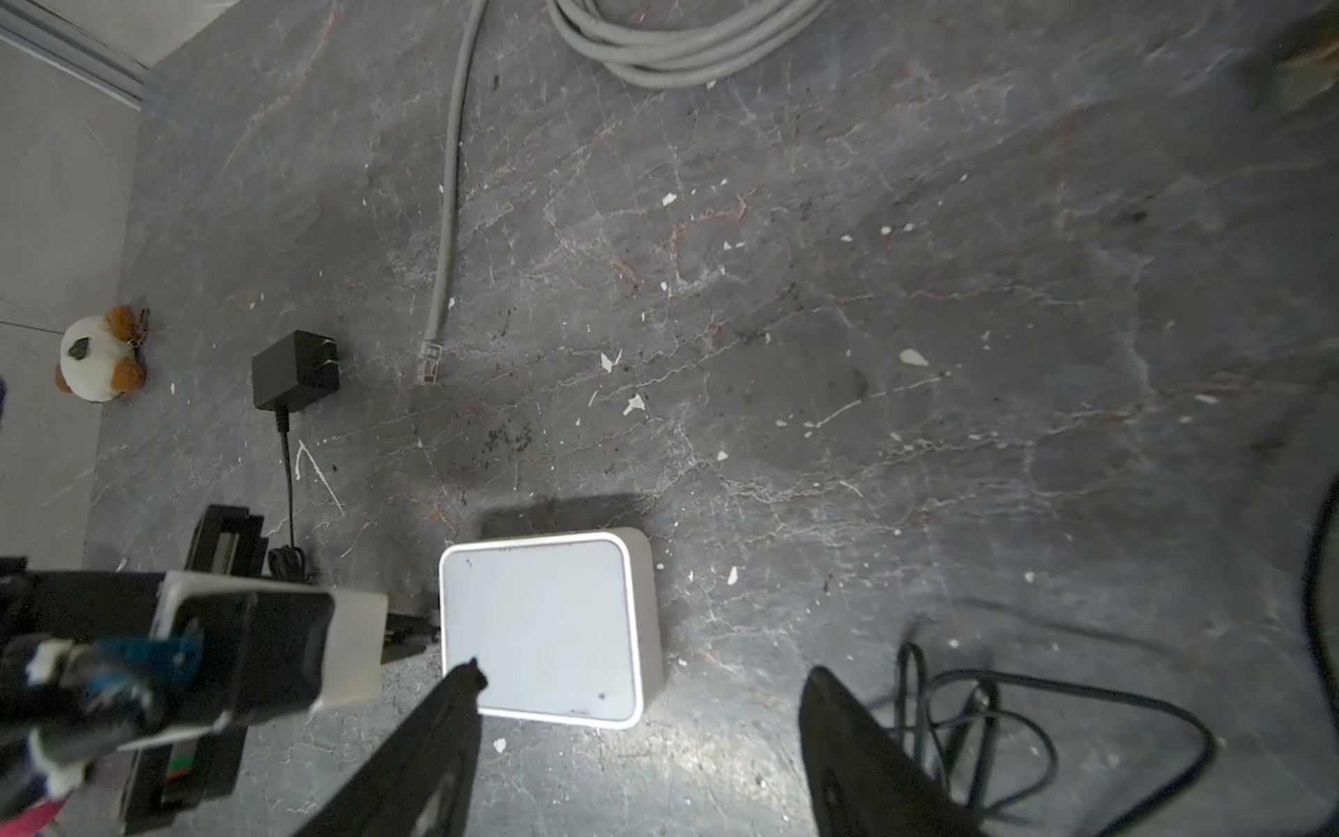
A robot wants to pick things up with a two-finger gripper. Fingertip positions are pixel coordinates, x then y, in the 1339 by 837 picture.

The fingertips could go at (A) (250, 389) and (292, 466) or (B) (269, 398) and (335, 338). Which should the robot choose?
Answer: B

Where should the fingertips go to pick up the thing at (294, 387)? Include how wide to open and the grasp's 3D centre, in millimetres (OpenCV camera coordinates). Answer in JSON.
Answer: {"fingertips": [[298, 430], [315, 319]], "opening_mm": 71, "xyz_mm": [-226, -29, 316]}

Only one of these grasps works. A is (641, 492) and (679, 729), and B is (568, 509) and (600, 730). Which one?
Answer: B

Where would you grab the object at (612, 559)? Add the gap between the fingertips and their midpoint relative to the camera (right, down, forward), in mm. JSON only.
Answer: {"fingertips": [[546, 510], [559, 727]], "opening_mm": 90, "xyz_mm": [-42, 84, 216]}

